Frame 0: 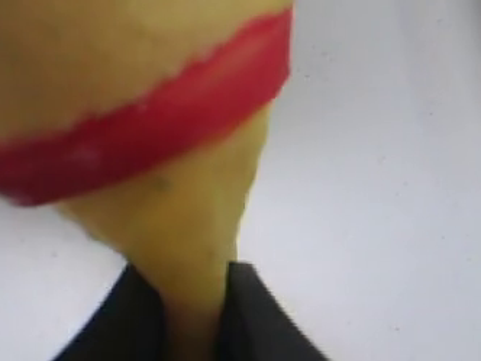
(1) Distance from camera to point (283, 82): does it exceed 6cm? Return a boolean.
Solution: true
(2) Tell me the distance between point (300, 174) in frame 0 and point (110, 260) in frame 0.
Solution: 4.7cm
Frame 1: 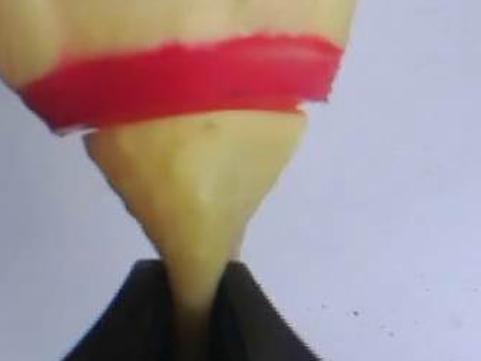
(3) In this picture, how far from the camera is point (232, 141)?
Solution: 9.7cm
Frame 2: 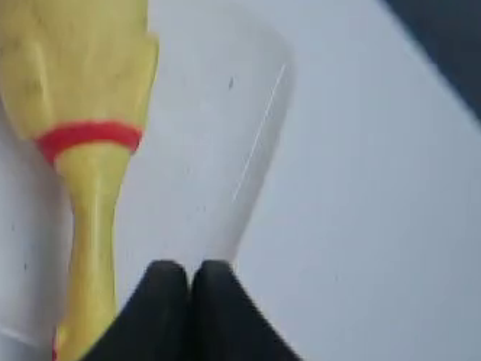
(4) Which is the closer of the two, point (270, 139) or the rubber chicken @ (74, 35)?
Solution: the rubber chicken @ (74, 35)
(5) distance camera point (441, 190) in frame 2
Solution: 50.0cm
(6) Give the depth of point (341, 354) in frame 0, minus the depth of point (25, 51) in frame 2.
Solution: -14.7cm
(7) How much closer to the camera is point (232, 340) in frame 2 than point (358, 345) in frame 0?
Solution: 9.6cm
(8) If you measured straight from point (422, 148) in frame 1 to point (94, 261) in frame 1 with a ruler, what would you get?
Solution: 15.8cm
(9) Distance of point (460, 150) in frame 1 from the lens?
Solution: 32.1cm
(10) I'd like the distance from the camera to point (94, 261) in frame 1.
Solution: 33.5cm
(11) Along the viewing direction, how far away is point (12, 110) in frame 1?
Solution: 34.1cm
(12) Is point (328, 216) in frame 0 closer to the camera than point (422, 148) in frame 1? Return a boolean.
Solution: true
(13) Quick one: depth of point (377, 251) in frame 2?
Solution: 47.2cm
